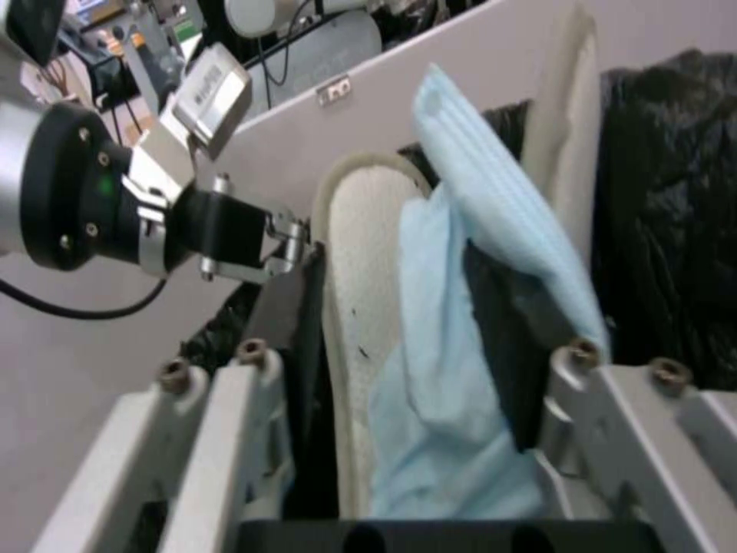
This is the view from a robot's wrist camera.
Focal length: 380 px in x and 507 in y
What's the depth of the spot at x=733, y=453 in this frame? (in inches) About 2.4 in.
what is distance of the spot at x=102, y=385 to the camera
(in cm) About 51.8 cm.
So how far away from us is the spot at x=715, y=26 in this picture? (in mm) About 567 mm.
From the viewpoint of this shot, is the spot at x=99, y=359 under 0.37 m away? Nope.
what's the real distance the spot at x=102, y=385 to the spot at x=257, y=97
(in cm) About 56.6 cm.
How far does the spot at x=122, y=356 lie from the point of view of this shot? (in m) About 0.511 m.
